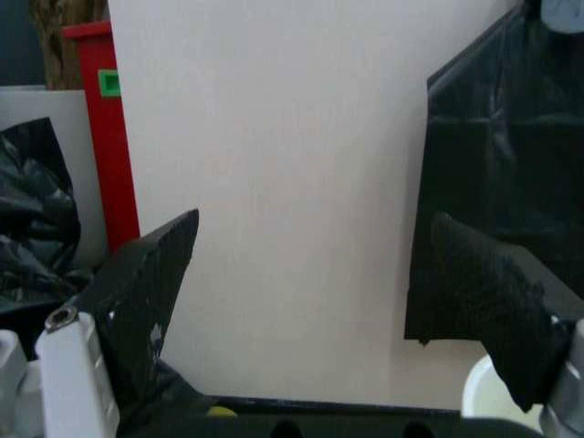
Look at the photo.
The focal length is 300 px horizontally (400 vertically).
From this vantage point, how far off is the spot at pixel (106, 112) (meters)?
It's 0.614 meters away.
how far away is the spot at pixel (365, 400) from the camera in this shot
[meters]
Its depth is about 0.576 meters.
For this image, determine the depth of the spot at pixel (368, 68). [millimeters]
I'd estimate 428 millimeters.
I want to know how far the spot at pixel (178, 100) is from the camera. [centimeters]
Depth: 45.6 centimeters.
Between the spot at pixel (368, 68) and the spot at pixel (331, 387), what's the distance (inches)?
17.0 inches
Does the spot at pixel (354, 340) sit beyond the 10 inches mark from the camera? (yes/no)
Yes.
